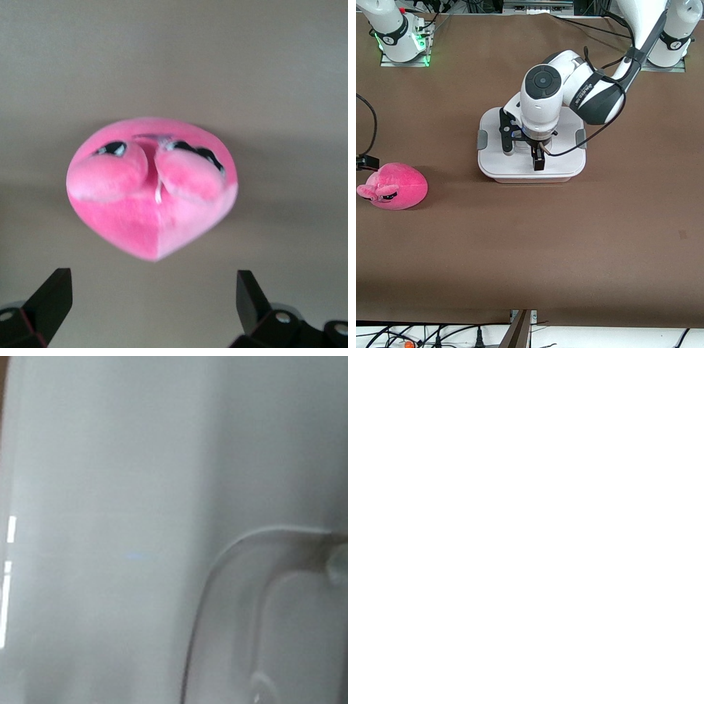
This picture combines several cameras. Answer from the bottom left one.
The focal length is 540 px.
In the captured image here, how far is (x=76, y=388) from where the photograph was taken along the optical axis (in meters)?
0.18

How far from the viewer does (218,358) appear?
19.0cm

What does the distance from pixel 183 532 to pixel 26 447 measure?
0.194 feet

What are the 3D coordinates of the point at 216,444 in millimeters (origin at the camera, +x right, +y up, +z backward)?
(15, 30, -191)

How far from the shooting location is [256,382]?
191 millimetres

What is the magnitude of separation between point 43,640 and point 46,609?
0.01 meters

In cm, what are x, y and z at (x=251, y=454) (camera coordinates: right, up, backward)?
(2.7, 2.7, -19.5)

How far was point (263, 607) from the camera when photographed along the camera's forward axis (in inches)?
7.74

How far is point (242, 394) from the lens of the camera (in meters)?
0.19

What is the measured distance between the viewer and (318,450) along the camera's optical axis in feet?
0.65

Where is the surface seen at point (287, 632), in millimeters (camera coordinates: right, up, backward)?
(42, -38, -196)

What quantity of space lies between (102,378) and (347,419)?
8.8 centimetres

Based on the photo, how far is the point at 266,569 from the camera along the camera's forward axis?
197 millimetres

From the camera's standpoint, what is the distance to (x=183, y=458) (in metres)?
0.19

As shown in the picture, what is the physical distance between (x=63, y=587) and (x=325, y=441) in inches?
4.19

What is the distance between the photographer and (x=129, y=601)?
0.614 ft

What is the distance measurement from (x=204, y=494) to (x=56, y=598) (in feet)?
0.20

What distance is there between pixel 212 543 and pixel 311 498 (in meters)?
0.04
